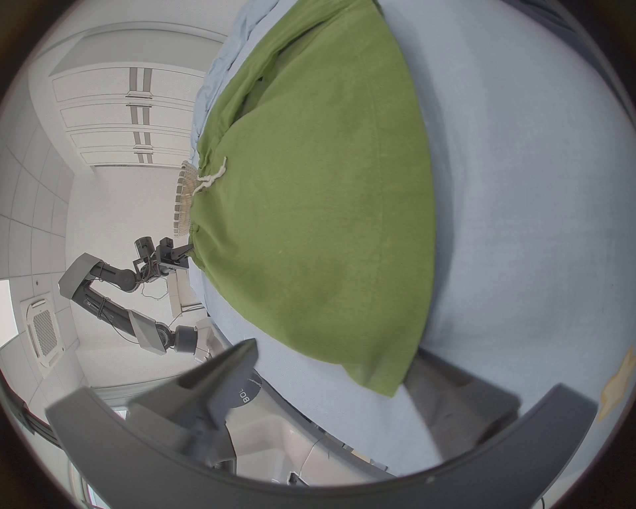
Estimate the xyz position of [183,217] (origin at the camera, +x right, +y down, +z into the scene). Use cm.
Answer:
(-41.6, -11.7, 44.3)

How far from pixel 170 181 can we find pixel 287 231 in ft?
9.749

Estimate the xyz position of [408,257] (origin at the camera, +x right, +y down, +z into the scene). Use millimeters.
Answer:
(38, 1, 67)

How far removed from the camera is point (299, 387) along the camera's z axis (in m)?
0.135

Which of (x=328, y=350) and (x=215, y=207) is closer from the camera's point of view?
(x=328, y=350)

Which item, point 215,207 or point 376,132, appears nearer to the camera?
point 376,132

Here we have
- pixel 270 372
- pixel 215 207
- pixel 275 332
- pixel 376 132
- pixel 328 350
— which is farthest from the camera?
pixel 215 207

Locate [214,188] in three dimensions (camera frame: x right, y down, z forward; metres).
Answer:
(-0.173, -0.113, 0.252)

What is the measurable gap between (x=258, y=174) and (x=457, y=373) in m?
0.196

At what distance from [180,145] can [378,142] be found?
7.813ft

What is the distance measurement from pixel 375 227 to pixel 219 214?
0.769 feet

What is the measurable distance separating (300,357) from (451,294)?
123mm

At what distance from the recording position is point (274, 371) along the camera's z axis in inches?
6.72

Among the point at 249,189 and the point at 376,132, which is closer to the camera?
the point at 376,132

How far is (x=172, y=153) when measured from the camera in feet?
4.871

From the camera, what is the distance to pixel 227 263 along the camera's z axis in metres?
0.196

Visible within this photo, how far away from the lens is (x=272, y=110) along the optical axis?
0.422 ft

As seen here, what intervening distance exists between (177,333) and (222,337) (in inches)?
6.55

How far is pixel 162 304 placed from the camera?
2.446m

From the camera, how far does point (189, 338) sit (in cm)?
38.9

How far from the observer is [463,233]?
0.164ft

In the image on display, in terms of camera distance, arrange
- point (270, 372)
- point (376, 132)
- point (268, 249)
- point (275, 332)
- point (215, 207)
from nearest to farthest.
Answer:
point (376, 132)
point (275, 332)
point (268, 249)
point (270, 372)
point (215, 207)

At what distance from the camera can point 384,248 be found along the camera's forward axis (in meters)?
0.074
